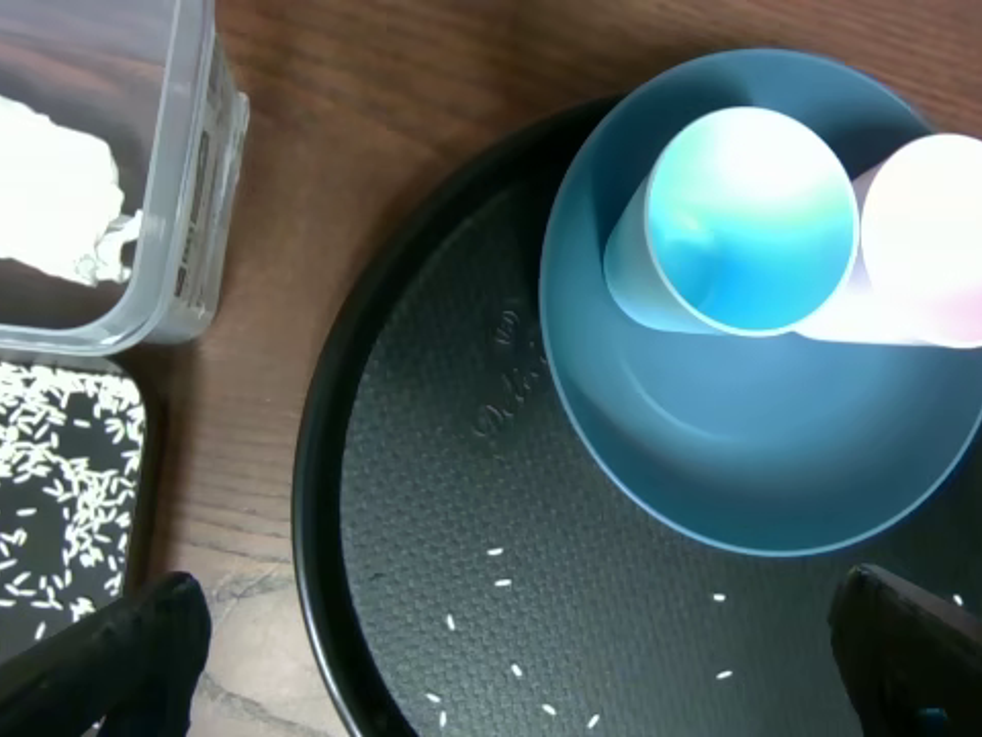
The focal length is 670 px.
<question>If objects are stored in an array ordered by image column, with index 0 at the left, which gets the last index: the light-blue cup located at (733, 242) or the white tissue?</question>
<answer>The light-blue cup</answer>
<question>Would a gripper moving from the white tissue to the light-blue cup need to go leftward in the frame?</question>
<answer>No</answer>
